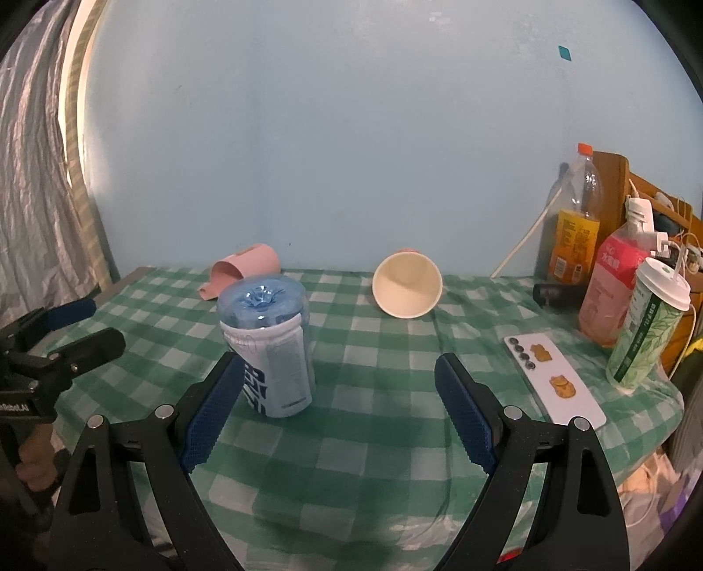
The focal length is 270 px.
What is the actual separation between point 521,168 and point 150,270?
0.778 m

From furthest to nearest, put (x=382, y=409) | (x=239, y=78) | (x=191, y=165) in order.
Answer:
1. (x=191, y=165)
2. (x=239, y=78)
3. (x=382, y=409)

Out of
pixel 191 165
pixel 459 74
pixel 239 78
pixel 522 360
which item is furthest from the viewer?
pixel 191 165

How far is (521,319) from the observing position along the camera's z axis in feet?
1.021

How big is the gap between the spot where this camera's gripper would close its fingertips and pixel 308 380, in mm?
96

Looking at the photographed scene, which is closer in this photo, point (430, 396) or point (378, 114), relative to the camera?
point (430, 396)

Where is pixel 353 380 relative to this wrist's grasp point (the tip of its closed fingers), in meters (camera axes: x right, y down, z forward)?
(0.011, 0.055, 0.120)

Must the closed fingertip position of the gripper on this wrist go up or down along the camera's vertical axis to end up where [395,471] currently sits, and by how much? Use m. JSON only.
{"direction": "down", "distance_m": 0.099}

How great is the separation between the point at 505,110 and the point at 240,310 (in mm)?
478

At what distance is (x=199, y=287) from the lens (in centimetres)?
43.2

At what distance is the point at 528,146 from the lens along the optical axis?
33.6 centimetres

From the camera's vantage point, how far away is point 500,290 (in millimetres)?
390

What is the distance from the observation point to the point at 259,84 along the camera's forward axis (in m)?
0.350

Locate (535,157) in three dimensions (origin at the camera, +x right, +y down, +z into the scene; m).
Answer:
(0.337, -0.221, 0.341)

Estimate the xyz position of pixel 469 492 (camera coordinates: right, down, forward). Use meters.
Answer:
(0.091, 0.147, 0.134)

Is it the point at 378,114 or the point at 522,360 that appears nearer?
the point at 522,360

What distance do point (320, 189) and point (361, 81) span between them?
197mm

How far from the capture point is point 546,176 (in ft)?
1.150

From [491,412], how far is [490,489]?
0.030 m

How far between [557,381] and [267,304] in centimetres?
29.2

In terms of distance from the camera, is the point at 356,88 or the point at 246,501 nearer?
the point at 246,501

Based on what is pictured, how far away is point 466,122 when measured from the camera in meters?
0.342

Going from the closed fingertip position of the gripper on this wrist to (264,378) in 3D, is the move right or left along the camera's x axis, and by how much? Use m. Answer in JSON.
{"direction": "left", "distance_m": 0.057}

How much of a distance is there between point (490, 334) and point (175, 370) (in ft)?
1.220

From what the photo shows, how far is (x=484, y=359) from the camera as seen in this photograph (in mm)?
258

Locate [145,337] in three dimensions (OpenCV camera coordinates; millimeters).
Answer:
(-273, 72, 300)

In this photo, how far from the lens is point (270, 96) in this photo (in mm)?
359
